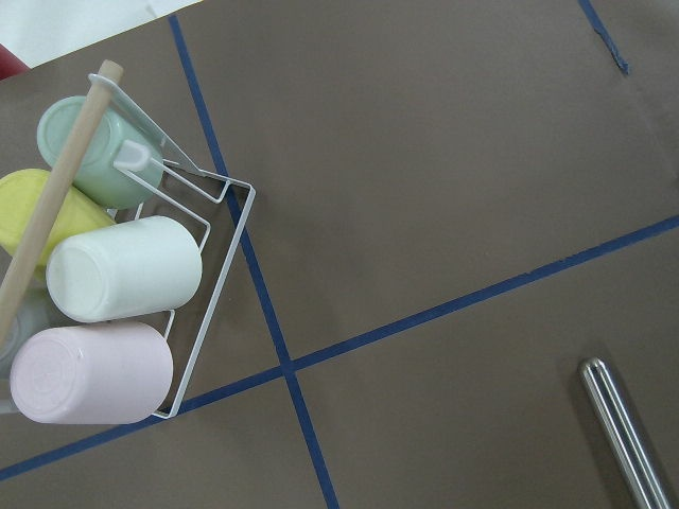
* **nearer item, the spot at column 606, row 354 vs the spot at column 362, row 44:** spot at column 606, row 354
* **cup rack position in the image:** column 220, row 281
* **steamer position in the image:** Not found.
